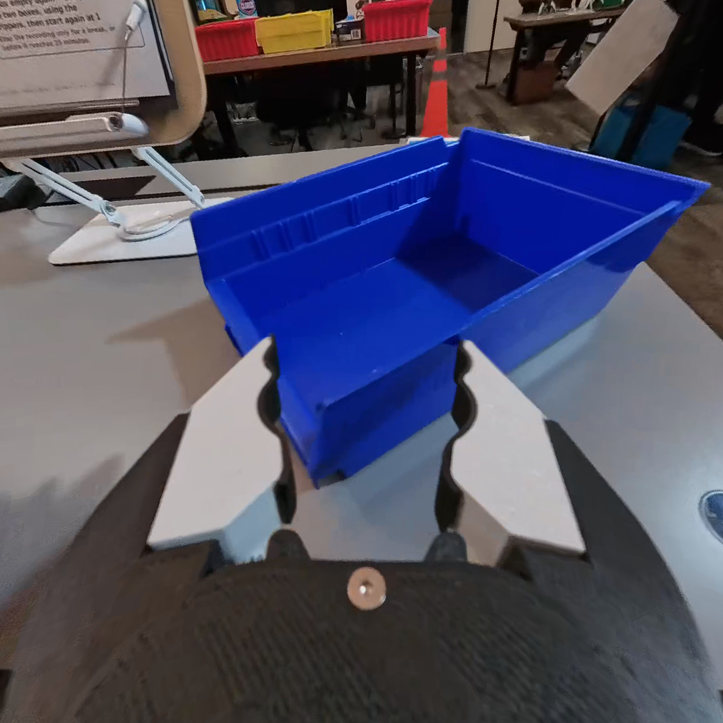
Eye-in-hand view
What's the distance to the spot at (354, 266) from the camera position in metres? A rough figure will do.
Answer:
roughly 0.34 m
Say the depth of the grey desk located at (89, 355). I need it in metres. A rough figure will do.
Answer:
roughly 0.30 m
As seen in the photo, which lies farther from the camera: the spot at (156, 108) or the spot at (187, 222)?
Answer:
the spot at (187, 222)
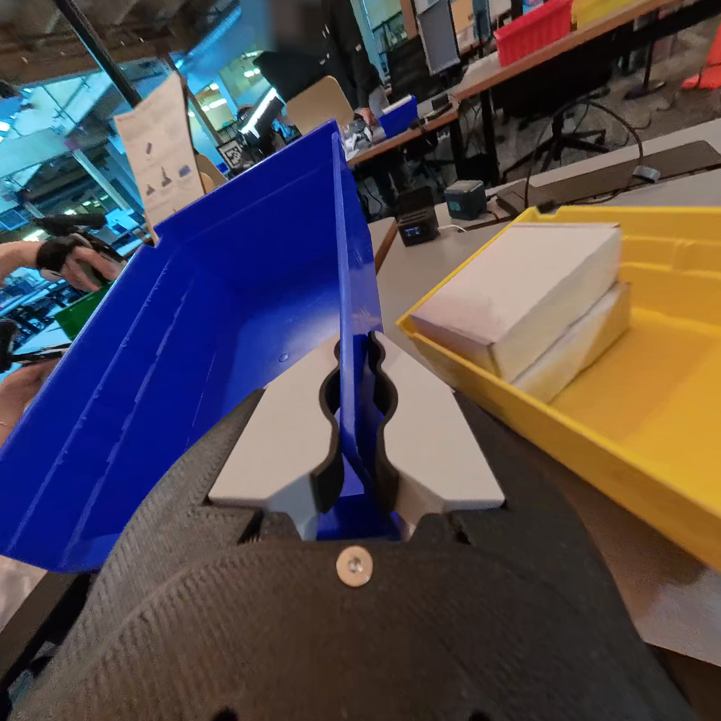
What's the distance to the yellow bin located at (624, 409) from the camera position in metres? A rough figure will do.
Answer:
roughly 0.26 m
Say the depth of the spot at (317, 276). I need it in metres. A rough figure will do.
Answer:
roughly 0.32 m
As seen in the photo, which lies farther from the camera: the spot at (290, 212) or the spot at (61, 484)?
Answer:
the spot at (290, 212)
